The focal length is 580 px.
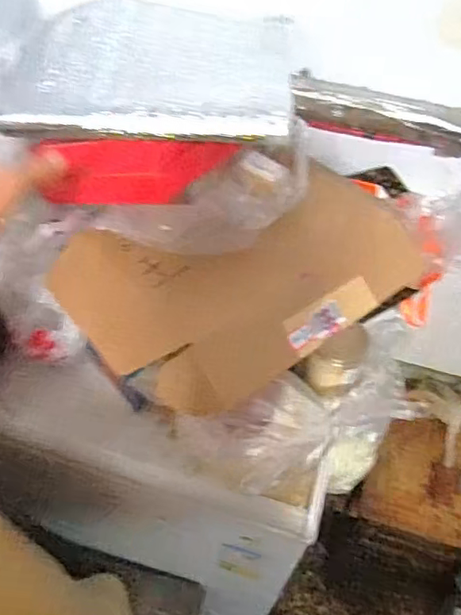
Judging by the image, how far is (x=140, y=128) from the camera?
0.640 meters

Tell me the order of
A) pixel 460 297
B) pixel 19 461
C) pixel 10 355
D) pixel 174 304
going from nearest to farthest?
1. pixel 174 304
2. pixel 10 355
3. pixel 19 461
4. pixel 460 297

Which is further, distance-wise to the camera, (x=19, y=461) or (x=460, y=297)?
(x=460, y=297)

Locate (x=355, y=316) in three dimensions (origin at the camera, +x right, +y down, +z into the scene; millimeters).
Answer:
(159, 11, 734)

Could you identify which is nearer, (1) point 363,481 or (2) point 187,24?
(2) point 187,24

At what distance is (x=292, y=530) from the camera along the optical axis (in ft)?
2.596

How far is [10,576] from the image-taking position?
2.180 feet

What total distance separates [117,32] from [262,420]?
525 millimetres

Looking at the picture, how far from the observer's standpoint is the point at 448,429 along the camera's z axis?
1.211 meters

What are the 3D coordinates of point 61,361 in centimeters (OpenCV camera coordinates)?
(-25.0, 7.9, 85.1)

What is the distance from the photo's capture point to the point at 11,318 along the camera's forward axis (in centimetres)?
83.2

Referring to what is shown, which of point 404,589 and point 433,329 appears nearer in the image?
point 433,329

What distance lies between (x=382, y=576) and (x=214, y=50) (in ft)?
4.307

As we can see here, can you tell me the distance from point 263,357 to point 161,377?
12.8 centimetres

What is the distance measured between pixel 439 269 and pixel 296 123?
32.5 centimetres

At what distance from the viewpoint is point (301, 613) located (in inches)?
57.95

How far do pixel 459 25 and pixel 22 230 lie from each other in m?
0.752

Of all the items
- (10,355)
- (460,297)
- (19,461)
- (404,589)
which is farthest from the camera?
(404,589)

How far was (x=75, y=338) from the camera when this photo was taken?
833mm

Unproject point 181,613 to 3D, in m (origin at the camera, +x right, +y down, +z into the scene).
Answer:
(-0.089, 0.553, 1.060)

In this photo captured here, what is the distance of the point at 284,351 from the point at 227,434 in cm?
12.4

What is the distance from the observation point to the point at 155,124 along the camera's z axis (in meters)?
0.646

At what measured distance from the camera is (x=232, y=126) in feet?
2.116
